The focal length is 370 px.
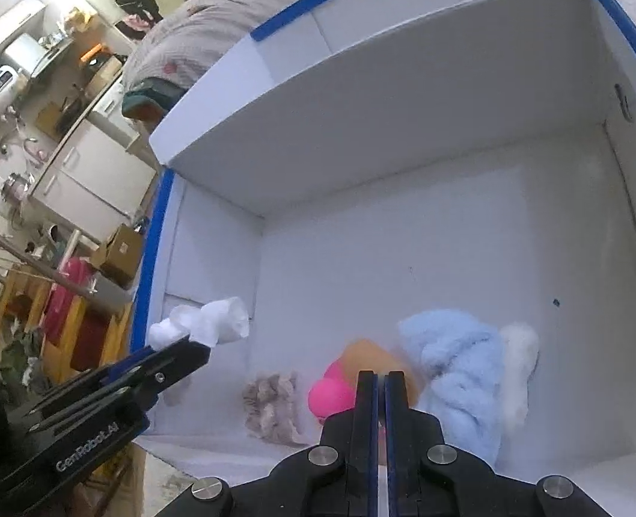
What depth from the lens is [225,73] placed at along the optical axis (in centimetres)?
38.1

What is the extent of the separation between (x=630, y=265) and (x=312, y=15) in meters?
0.41

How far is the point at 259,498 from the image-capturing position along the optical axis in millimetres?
67

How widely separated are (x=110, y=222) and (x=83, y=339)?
1.10m

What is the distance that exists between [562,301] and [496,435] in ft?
0.31

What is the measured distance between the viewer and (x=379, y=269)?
0.27 meters

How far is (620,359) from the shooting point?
146mm

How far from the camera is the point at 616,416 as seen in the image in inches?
5.39

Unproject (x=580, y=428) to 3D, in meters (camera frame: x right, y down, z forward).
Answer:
(0.140, 0.092, 0.147)

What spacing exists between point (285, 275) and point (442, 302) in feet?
0.50

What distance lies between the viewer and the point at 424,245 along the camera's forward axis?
9.88 inches

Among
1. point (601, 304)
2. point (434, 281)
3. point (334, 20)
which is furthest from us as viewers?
point (334, 20)

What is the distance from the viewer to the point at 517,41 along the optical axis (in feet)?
0.51

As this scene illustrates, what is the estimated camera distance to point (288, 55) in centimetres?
41.7

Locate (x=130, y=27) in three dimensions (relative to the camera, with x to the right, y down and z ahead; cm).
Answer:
(-166.5, -194.1, 239.1)

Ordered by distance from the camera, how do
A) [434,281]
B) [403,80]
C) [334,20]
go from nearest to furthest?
[403,80]
[434,281]
[334,20]

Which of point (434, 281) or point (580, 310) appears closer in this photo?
point (580, 310)

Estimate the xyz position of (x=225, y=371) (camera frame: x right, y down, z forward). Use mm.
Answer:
(-84, 97, 310)

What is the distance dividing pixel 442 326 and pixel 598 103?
179 mm

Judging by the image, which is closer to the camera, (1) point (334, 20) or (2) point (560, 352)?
(2) point (560, 352)

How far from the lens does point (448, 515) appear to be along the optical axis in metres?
0.06

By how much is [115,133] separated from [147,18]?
111.3 centimetres
